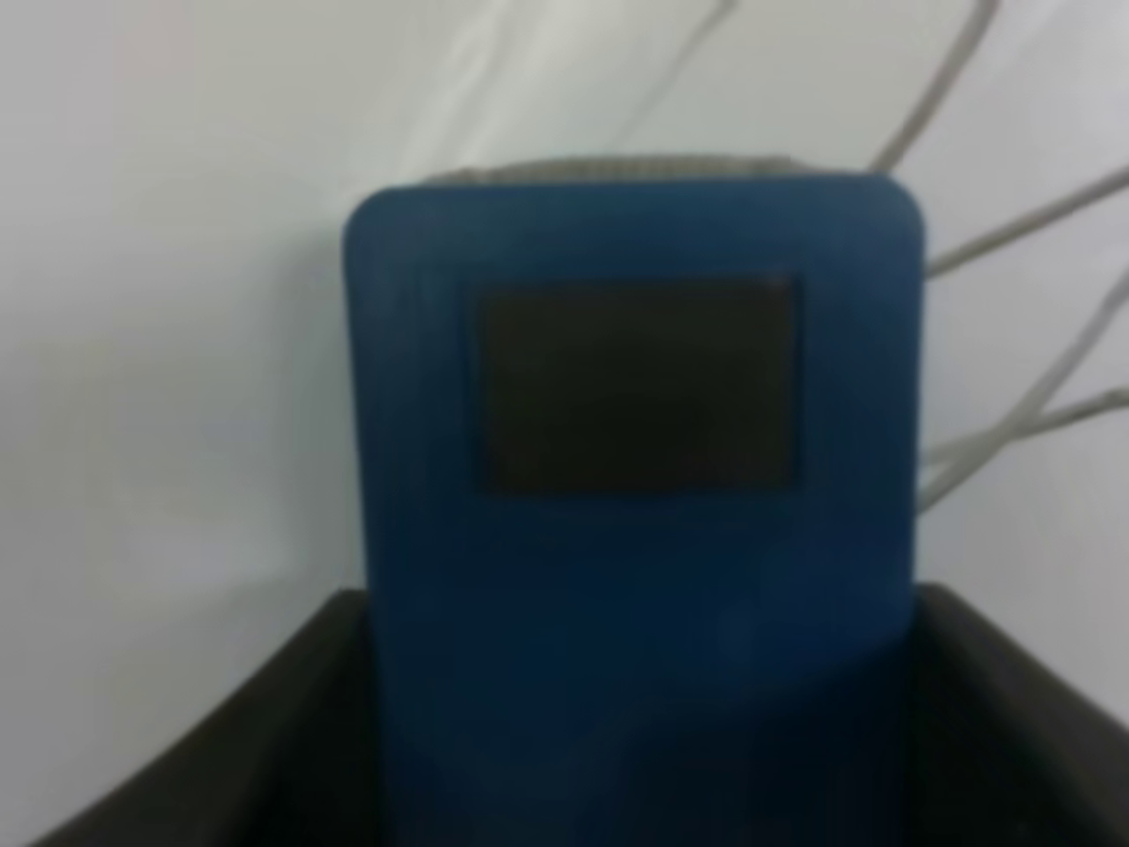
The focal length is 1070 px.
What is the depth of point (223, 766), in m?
0.080
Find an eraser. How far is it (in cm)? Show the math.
Position in the image: (635, 443)
Edges: (366, 510), (912, 510)
Span in pixels = 912 - 366 = 546 px
Real span ~ 4.8 cm
Depth = focal length * real span / span in pixels = 1070 * 4.8 / 546 = 9.4 cm
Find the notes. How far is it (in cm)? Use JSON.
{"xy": [1032, 337], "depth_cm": 11.6}
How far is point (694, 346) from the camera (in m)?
0.091
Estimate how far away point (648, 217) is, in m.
0.090
